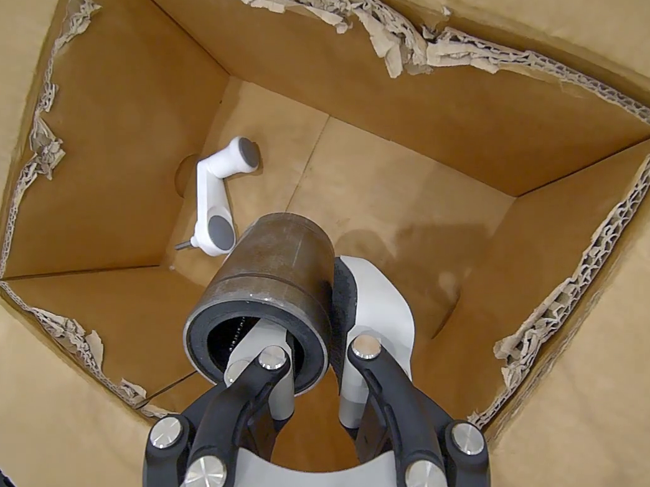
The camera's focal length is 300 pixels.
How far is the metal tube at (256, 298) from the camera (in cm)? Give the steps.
True size: about 4.4 cm
Edge pixels: (204, 291), (331, 310)
Apparent size = sqrt((331 - 204)^2 + (310 - 291)^2) = 128 px
Depth = focal length * true size / apparent size = 300 * 4.4 / 128 = 10.3 cm
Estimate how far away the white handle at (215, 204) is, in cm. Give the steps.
True size: about 10.7 cm
Edge pixels: (202, 250), (236, 137)
Apparent size = sqrt((236 - 202)^2 + (250 - 137)^2) = 118 px
Depth = focal length * true size / apparent size = 300 * 10.7 / 118 = 27.2 cm
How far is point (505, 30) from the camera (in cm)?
9.0
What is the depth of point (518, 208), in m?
0.216
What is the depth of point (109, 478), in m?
0.171
